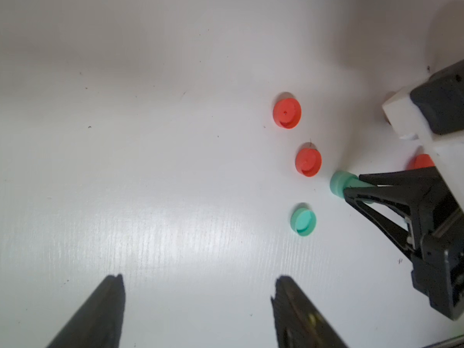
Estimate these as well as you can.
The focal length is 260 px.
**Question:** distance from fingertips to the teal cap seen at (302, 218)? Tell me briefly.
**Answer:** About 7.9 inches from the teal cap seen at (302, 218).

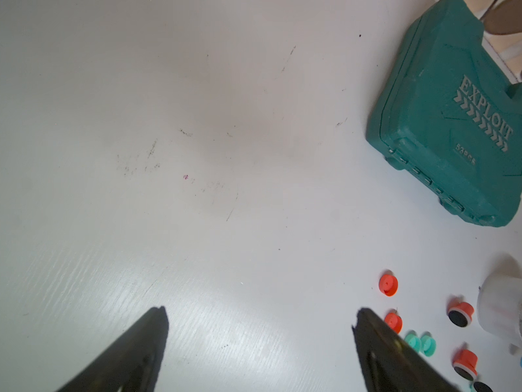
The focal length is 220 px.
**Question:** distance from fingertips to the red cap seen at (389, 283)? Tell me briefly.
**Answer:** About 11.1 inches from the red cap seen at (389, 283).

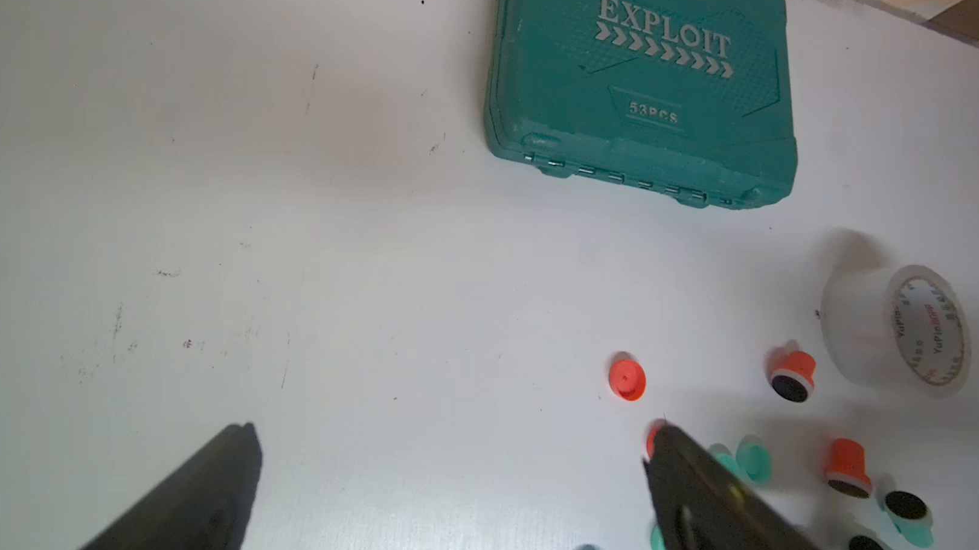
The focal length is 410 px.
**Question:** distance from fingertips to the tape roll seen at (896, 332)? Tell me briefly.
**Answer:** About 16.2 inches from the tape roll seen at (896, 332).

